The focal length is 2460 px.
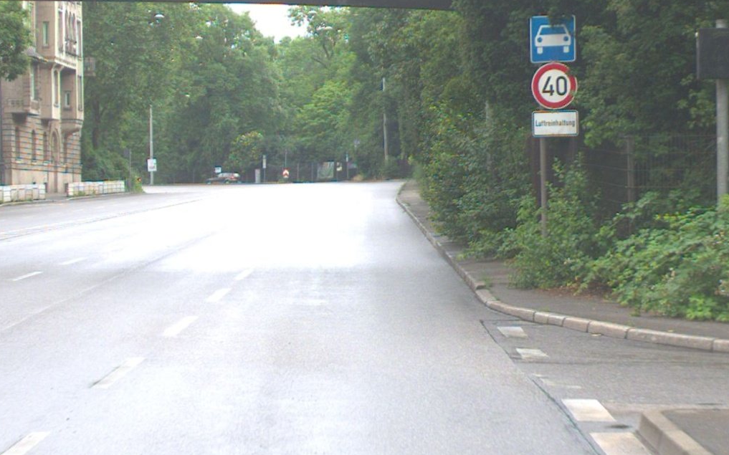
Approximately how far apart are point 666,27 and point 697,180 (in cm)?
274

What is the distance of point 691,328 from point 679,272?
9.29 ft

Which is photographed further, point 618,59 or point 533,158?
point 533,158

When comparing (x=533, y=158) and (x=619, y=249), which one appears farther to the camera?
(x=533, y=158)

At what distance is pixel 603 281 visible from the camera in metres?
29.9

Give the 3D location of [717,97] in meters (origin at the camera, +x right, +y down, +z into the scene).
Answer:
(4.14, -1.51, 28.72)

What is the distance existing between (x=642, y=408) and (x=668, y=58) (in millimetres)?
13509

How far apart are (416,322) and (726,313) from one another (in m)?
3.27

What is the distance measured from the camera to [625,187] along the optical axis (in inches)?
1380

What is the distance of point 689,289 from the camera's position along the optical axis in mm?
25371

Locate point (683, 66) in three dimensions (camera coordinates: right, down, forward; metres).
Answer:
(3.84, -1.92, 29.49)

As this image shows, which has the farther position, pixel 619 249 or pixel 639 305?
pixel 619 249

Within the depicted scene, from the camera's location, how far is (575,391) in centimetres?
1761

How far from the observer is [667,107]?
29991 millimetres

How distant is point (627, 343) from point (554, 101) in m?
8.15

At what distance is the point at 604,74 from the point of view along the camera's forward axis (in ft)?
103

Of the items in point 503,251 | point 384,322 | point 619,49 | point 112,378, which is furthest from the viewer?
point 503,251

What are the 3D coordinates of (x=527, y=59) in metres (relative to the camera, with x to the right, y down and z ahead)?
(2.13, -2.18, 31.96)

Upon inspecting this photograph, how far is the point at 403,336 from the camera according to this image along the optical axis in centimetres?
2356

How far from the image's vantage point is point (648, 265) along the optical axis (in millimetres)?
29180

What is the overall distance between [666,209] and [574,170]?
5.06m

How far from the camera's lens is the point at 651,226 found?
2942 cm

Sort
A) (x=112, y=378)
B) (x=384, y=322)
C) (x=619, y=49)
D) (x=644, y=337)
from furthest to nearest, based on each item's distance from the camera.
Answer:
(x=619, y=49) > (x=384, y=322) > (x=644, y=337) > (x=112, y=378)
